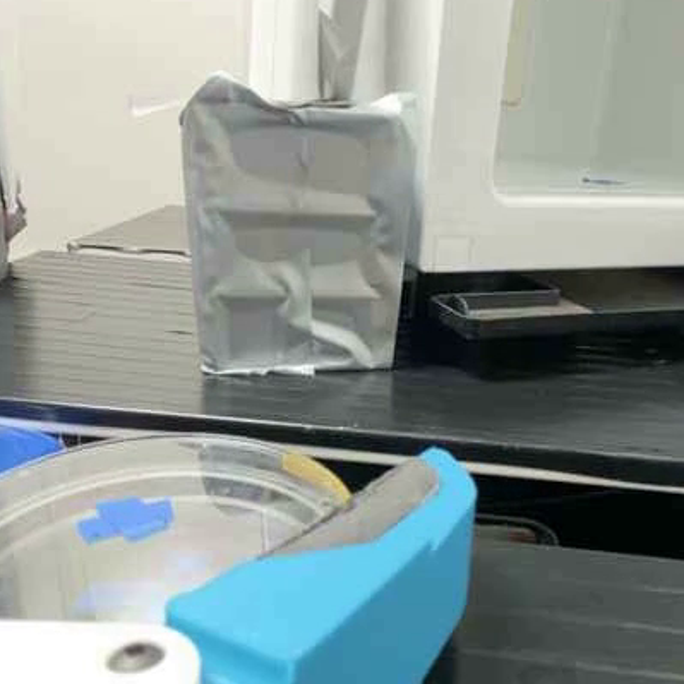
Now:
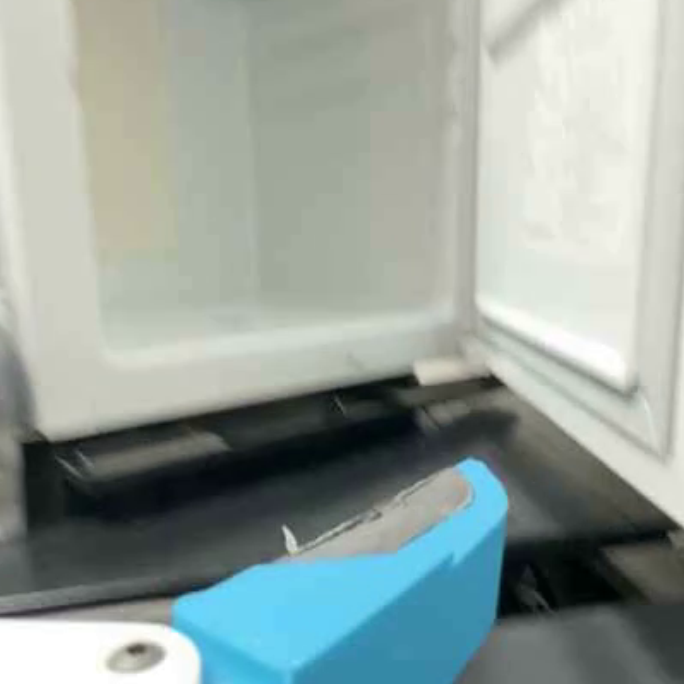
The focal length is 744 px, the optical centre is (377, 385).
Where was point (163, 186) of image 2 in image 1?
[523, 30]
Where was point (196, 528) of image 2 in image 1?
[571, 398]
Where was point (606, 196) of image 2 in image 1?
out of view
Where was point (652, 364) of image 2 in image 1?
out of view
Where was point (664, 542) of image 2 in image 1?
out of view
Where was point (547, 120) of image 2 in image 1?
out of view
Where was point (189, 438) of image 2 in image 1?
[556, 301]
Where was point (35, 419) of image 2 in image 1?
[417, 252]
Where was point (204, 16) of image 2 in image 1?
out of view
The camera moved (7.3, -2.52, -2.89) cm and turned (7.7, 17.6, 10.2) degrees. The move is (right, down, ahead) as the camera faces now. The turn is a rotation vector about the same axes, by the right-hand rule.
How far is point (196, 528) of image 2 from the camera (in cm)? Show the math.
Same point in image 1: (571, 398)
Lens distortion: small
With the camera's turn undone = (571, 398) rotated by (-7.7, -17.6, -10.2) degrees = (348, 483)
Parallax in x = 348 - 196 = 152 px
Pixels from centre = 348 - 377 = -29 px
Depth = (focal length · move right - pixels from centre · move ahead) / parallax = (744 · 7.3 - (-29) · (-2.89)) / 152 = (5431.2 - 83.81) / 152 = 5347.39 / 152 = 35.2 cm
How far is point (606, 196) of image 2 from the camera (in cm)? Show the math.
Same point in image 1: out of view, so can't triangulate
Depth by eye ≈ 31.5 cm
